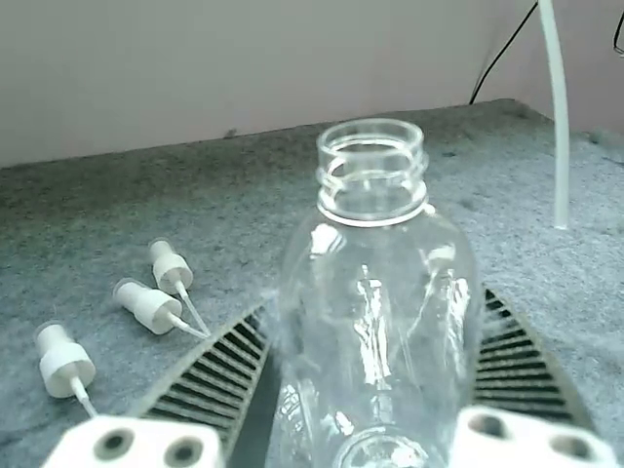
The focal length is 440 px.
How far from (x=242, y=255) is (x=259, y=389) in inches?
9.24

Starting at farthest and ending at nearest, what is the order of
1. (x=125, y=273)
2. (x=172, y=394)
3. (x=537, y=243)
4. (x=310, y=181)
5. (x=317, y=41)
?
(x=317, y=41)
(x=310, y=181)
(x=537, y=243)
(x=125, y=273)
(x=172, y=394)

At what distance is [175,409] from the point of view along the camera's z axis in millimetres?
88

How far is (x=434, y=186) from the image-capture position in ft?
1.48

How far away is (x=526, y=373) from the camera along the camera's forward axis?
0.09 metres

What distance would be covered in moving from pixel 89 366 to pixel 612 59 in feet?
3.10

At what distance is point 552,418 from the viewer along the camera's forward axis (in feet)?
0.26

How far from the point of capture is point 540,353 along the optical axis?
3.66 inches

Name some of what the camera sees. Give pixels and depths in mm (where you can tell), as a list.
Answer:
- bottle [375,293]
- loose spray tops [144,303]: 258 mm

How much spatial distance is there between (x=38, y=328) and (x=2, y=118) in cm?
22.3

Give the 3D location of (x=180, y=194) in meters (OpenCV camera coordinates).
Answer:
(-0.117, -0.035, 0.393)

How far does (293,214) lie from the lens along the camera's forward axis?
0.39m

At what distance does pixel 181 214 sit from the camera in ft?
1.21

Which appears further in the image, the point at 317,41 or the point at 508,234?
the point at 317,41

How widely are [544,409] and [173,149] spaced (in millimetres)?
437

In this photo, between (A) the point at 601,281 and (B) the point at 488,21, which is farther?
(B) the point at 488,21

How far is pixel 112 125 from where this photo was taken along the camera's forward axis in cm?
42.9

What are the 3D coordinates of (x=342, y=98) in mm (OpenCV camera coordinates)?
(38, -168, 550)
